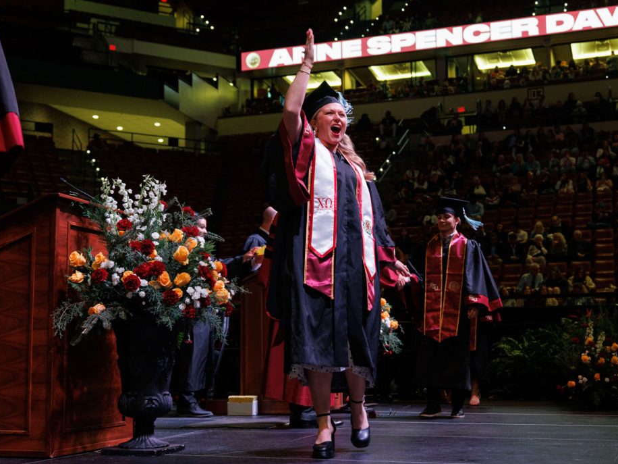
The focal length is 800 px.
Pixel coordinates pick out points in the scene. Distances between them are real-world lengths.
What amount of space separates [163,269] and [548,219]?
459 inches

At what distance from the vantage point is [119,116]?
24.4m

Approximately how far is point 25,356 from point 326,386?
1.38m

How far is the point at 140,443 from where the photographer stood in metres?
3.80

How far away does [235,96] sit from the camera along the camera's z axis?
26.8 meters

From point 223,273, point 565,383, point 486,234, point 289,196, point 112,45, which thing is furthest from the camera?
point 112,45

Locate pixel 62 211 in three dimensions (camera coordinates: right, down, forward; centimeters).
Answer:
(-116, -10, 383)

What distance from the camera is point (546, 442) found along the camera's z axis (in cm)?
404

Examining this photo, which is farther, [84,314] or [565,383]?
[565,383]

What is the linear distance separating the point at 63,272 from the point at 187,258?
574mm

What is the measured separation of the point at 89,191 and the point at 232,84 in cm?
884

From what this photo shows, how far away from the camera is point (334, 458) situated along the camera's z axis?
351 centimetres

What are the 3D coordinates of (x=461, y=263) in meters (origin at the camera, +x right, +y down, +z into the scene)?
(1.31, 0.27, 6.81)

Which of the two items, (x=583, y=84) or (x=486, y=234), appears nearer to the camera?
(x=486, y=234)

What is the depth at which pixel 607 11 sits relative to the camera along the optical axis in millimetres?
22108

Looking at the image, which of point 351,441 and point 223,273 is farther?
point 223,273

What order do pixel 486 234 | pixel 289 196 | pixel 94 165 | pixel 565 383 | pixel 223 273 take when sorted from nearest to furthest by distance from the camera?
pixel 289 196 → pixel 223 273 → pixel 565 383 → pixel 486 234 → pixel 94 165

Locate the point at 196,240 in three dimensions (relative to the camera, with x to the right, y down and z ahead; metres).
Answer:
(-0.56, 0.04, 4.02)

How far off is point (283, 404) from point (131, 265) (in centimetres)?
296

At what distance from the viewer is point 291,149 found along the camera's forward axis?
359cm

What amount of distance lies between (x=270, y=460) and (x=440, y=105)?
20.0 m

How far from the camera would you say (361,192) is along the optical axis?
3.91 metres

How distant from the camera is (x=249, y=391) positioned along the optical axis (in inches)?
259
